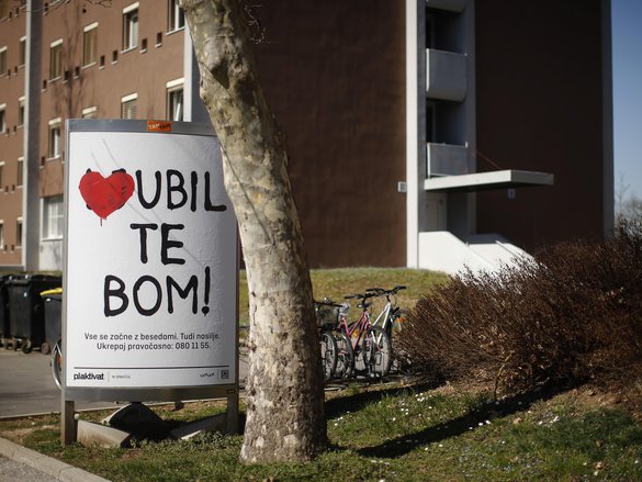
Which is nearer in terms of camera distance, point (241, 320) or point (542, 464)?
point (542, 464)

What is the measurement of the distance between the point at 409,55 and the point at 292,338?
2488 centimetres

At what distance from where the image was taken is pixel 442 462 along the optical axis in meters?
6.95

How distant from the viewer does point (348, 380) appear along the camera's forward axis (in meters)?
11.9

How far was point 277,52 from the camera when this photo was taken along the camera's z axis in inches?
1111

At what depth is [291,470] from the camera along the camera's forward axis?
21.8ft

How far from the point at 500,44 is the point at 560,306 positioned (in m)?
26.6

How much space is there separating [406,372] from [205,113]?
59.5 ft

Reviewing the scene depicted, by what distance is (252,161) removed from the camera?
6963mm

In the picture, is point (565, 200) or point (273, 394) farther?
point (565, 200)

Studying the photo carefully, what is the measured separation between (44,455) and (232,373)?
1.74 meters

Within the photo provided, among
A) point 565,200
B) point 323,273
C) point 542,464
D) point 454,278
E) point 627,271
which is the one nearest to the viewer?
point 542,464

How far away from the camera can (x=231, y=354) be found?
28.2ft

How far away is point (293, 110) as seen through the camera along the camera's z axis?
28.6 m

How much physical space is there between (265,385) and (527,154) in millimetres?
27890

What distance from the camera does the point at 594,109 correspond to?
35.6 meters

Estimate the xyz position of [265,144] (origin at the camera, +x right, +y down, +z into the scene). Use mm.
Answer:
(-407, -702, 6982)

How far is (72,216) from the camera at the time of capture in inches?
333

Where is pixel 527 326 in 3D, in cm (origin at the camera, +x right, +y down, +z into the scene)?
(177, 74, 825)

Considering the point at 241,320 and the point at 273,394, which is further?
the point at 241,320

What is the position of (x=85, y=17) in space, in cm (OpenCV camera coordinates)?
(-872, -827, 3554)

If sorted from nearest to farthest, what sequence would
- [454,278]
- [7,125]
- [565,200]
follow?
[454,278]
[565,200]
[7,125]

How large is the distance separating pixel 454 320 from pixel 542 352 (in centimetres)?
141
